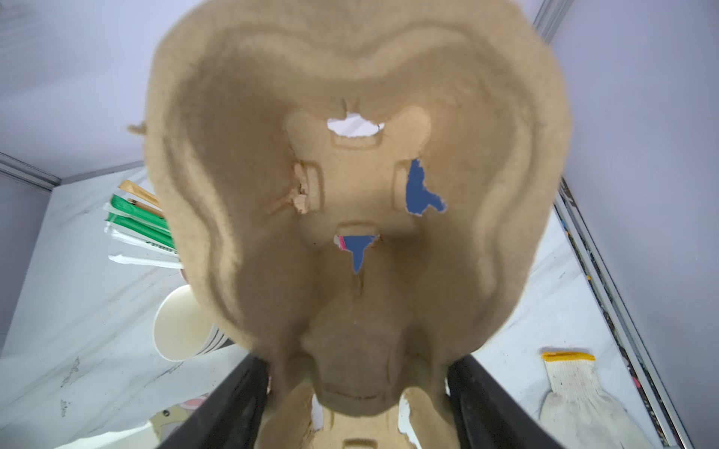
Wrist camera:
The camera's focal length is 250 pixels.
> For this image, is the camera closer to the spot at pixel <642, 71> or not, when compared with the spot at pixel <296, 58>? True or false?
false
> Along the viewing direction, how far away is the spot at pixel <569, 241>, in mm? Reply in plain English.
The photo places the spot at pixel <569, 241> at a depth of 436 mm.
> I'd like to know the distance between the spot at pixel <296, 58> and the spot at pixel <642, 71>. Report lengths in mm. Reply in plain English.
A string stretched from the spot at pixel <296, 58> to the spot at pixel <642, 71> would measure 523 mm.
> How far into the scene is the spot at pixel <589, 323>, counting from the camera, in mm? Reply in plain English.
From the viewpoint of this photo, the spot at pixel <589, 323> is 388 mm away.
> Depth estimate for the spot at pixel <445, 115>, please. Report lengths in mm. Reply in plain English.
The spot at pixel <445, 115> sits 66 mm from the camera.
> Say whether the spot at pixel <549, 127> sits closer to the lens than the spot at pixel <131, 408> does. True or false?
true
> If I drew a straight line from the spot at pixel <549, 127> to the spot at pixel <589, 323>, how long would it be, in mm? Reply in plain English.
Measured in 3D, the distance from the spot at pixel <549, 127> to the spot at pixel <589, 323> is 494 mm.
